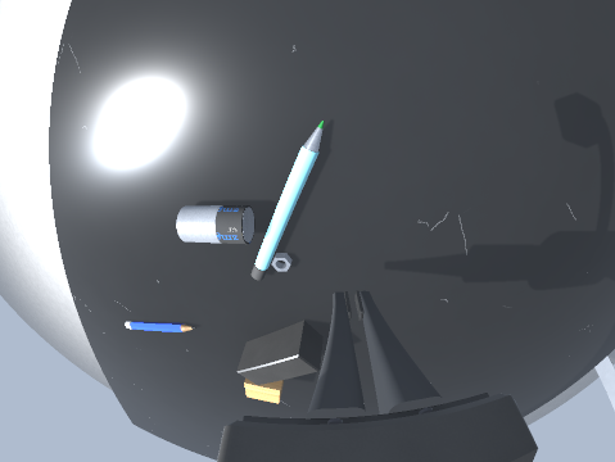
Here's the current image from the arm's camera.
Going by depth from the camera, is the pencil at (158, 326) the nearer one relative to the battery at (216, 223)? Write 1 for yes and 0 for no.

0

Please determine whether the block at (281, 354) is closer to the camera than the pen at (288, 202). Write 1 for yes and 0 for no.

0

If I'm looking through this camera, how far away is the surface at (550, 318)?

I'd say 0.210 meters.

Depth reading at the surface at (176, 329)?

The camera is 0.261 meters from the surface at (176, 329).

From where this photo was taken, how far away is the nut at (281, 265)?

Close to 0.203 meters.

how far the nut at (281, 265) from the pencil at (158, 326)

Just about 0.191 meters.

